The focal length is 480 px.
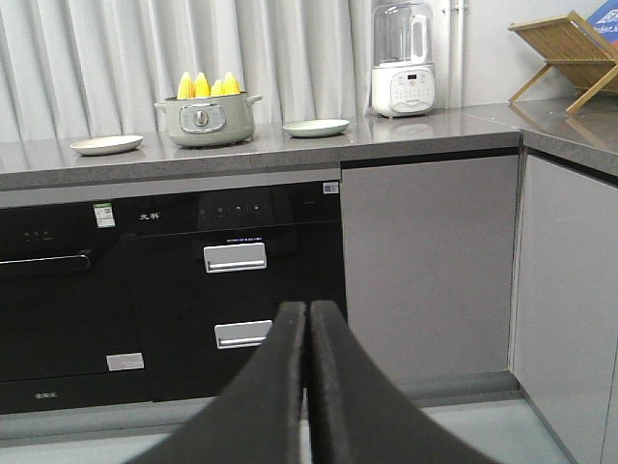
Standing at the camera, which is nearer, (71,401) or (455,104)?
(71,401)

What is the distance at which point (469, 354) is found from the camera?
4.730ft

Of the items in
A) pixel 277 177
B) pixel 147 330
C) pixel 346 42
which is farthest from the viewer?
pixel 346 42

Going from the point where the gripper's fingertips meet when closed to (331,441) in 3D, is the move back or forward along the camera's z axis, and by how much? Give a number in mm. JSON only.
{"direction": "back", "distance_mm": 55}

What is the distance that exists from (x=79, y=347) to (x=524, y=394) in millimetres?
1330

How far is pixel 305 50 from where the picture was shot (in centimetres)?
172.6

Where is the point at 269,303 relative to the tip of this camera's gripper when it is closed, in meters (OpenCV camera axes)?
(-0.113, 0.209, 1.240)

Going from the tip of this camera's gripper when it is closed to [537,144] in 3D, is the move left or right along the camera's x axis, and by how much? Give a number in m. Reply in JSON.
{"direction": "right", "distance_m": 0.540}

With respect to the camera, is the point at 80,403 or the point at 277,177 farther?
the point at 80,403

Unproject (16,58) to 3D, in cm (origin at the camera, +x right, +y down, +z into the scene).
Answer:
(-104.5, -57.4, 172.0)

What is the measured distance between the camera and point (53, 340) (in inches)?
53.45

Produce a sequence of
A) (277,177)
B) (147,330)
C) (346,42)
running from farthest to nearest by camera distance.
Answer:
1. (346,42)
2. (147,330)
3. (277,177)

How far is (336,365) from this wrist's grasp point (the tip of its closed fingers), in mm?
35

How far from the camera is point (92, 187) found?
122.8 centimetres

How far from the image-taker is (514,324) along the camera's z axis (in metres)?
1.386

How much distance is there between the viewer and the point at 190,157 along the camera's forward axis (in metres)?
1.231

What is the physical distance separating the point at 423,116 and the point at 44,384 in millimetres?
1449

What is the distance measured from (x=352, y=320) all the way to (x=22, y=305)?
0.911m

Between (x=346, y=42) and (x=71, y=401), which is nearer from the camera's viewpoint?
(x=71, y=401)

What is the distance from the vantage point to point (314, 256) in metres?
1.320

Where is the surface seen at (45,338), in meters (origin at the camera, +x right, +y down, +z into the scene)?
(-0.738, 0.336, 1.353)

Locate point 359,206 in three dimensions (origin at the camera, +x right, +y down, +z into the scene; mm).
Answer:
(133, -33, 1273)

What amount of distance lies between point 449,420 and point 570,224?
28.20 inches

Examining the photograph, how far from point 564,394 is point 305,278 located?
68.7 cm

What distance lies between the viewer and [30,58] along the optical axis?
1725mm

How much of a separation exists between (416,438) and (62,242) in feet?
4.521

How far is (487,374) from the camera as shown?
1471mm
